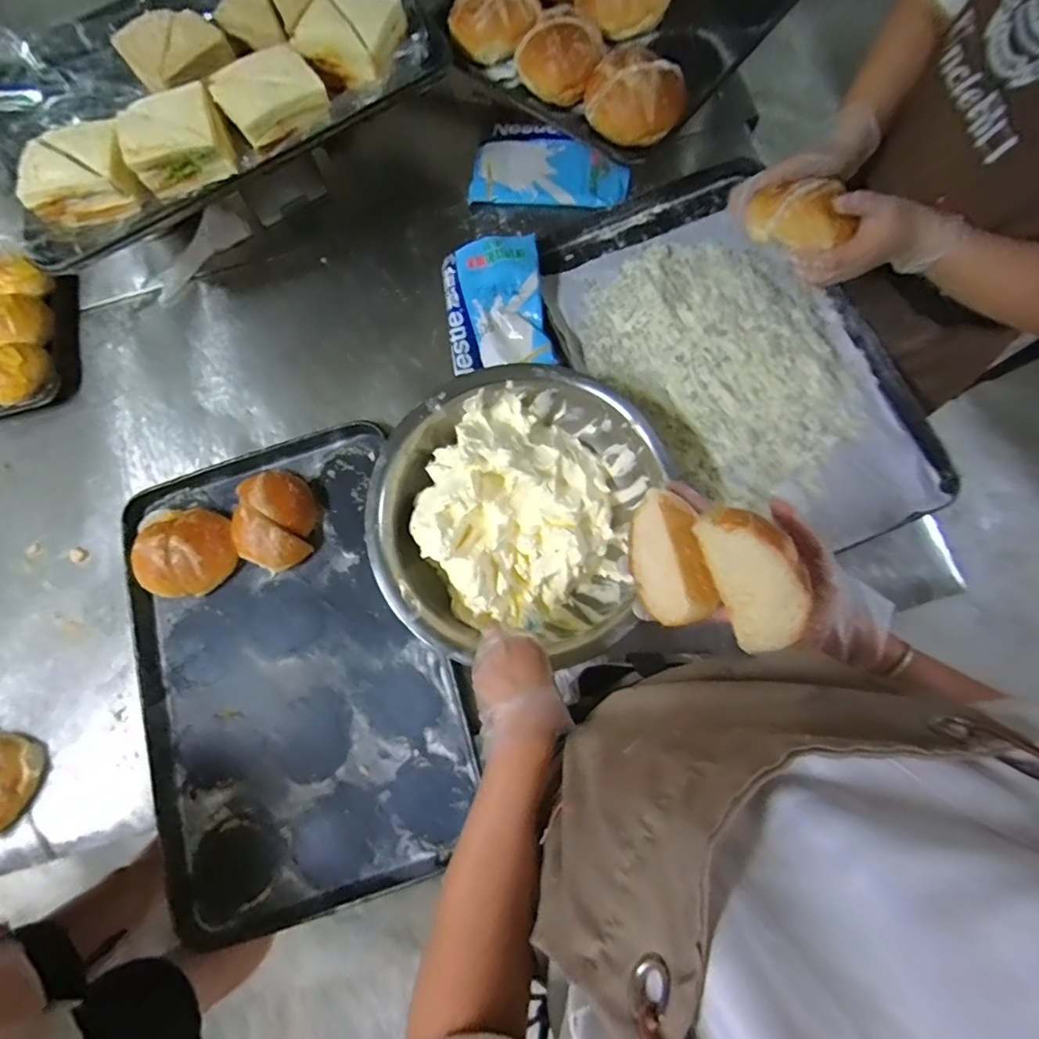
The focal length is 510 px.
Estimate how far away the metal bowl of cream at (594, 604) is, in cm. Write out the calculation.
Edge pixels: (371, 481), (668, 481)
Actual size ≈ 38.6 cm
Size in pixels = 668 - 371 = 297 px
Distance = focal length * actual size / size in pixels = 510 * 38.6 / 297 = 66.3 cm
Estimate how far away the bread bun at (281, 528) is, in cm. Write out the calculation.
Edge pixels: (274, 469), (274, 574)
Actual size ≈ 14.6 cm
Size in pixels = 574 - 469 = 105 px
Distance = focal length * actual size / size in pixels = 510 * 14.6 / 105 = 70.9 cm
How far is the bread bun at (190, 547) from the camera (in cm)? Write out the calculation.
Edge pixels: (129, 558), (239, 558)
Actual size ≈ 15.5 cm
Size in pixels = 239 - 129 = 110 px
Distance = focal length * actual size / size in pixels = 510 * 15.5 / 110 = 71.9 cm
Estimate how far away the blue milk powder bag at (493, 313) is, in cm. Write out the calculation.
Edge pixels: (489, 235), (504, 364)
Actual size ≈ 19.1 cm
Size in pixels = sqrt((504 - 489)^2 + (364 - 235)^2) = 130 px
Distance = focal length * actual size / size in pixels = 510 * 19.1 / 130 = 74.9 cm
